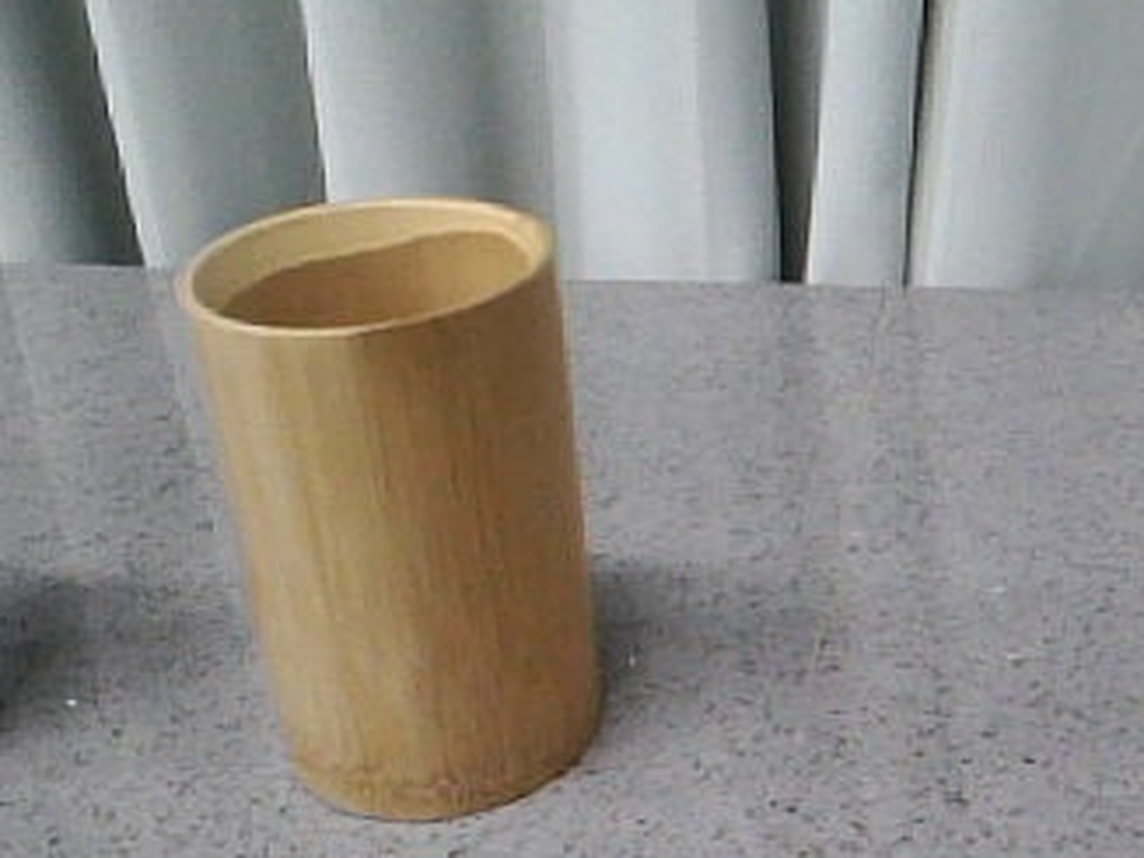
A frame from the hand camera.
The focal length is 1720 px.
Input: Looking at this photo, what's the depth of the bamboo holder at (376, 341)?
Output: It's 348 mm away.
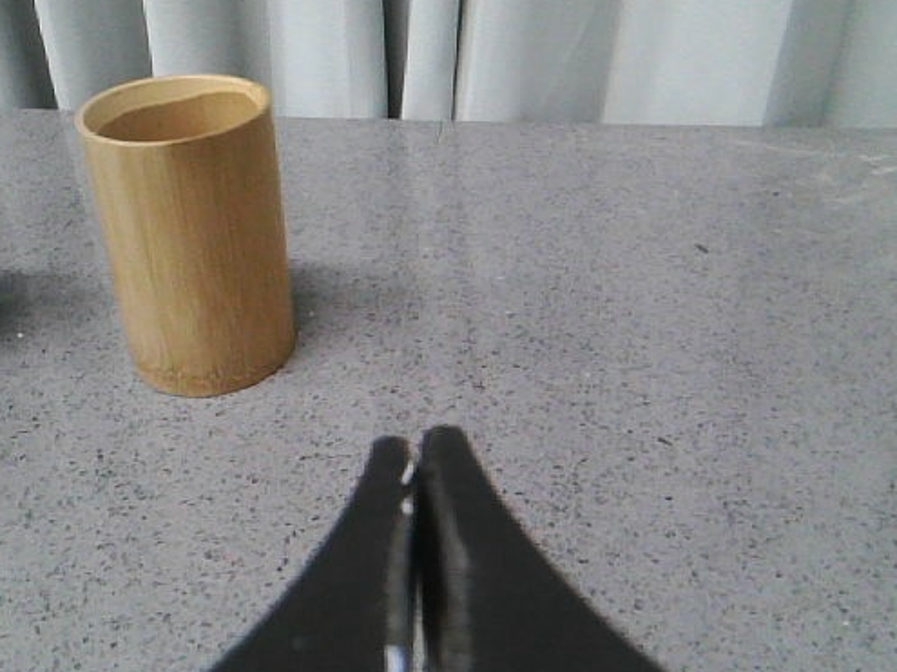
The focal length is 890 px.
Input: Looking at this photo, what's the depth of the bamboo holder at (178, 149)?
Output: It's 348 mm away.
